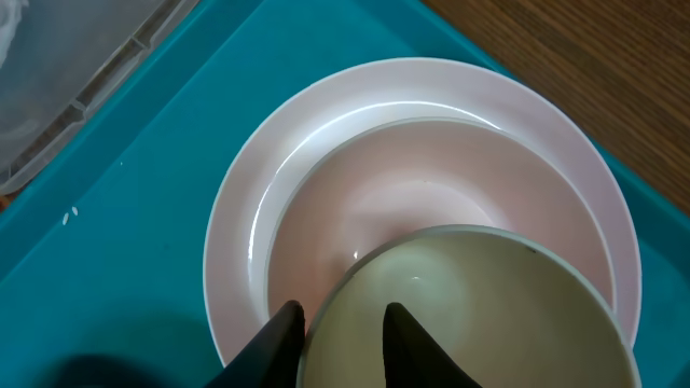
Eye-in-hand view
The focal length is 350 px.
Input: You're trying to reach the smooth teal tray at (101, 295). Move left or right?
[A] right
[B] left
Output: B
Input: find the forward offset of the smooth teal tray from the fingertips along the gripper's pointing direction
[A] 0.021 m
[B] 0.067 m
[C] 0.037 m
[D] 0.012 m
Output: B
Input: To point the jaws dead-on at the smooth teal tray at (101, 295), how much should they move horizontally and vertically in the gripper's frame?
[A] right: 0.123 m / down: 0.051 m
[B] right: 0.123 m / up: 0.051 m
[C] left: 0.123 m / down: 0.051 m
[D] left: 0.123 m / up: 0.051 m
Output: C
